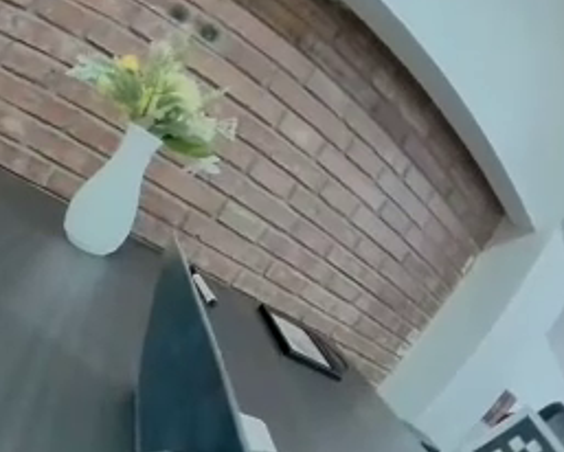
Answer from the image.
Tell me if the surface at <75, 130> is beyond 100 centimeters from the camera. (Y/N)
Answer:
N
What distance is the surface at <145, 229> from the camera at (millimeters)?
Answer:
684
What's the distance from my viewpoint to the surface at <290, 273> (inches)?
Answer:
33.7
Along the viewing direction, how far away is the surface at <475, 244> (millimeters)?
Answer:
1116
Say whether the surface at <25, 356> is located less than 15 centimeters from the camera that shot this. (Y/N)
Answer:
N
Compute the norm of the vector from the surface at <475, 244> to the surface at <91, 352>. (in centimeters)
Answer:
120.3
